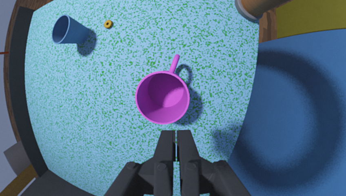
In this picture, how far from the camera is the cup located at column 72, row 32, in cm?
19.4 centimetres.
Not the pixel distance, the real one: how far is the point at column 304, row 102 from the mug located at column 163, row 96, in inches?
20.5 inches.
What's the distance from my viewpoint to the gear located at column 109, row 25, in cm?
24.9 centimetres.
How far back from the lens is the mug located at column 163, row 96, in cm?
29.6 centimetres.
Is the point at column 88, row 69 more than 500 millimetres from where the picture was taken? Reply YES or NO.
NO.
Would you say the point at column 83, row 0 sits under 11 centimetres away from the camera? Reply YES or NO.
NO.
